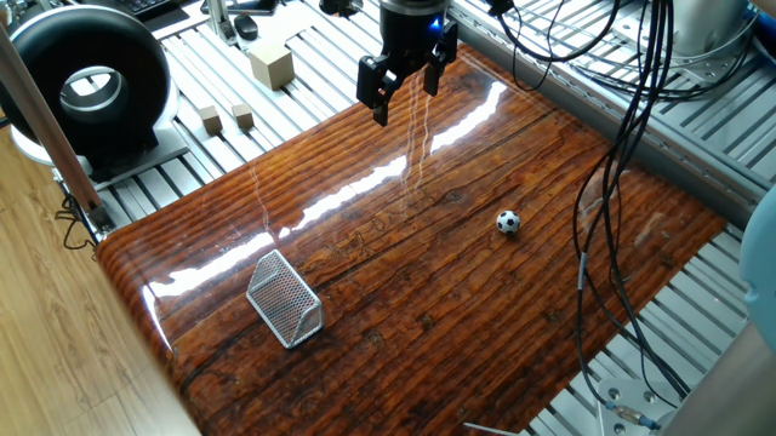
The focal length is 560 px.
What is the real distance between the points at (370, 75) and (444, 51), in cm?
14.0
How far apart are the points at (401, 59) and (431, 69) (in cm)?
8.6
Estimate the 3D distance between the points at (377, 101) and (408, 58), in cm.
6.3
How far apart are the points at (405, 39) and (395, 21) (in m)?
0.023
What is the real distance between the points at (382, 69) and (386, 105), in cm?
4.4
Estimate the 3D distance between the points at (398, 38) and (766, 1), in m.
0.360
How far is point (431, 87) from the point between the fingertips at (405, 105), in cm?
4.4
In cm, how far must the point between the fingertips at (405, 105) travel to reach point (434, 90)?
4.5
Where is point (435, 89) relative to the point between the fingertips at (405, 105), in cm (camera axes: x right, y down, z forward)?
4.0, -2.3, 0.4
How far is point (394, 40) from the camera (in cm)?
62.9
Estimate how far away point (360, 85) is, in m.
0.667
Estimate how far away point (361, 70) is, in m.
0.650
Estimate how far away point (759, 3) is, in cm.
36.3
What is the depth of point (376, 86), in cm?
65.6
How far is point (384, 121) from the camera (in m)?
0.715
